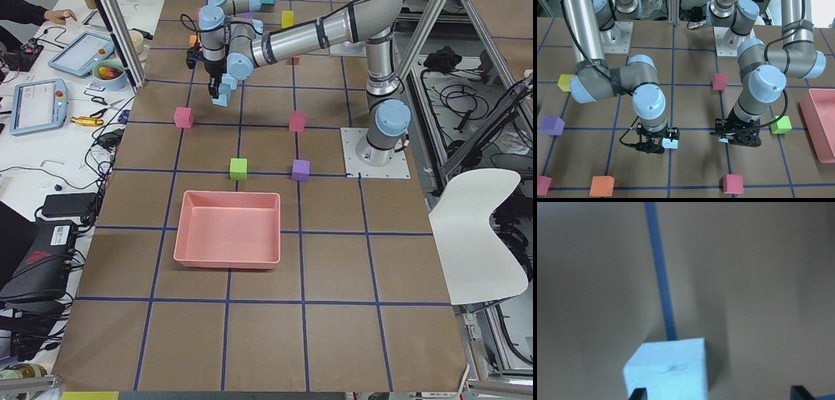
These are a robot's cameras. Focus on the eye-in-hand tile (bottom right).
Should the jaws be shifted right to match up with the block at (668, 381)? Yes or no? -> no
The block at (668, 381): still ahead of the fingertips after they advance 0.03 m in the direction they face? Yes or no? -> no
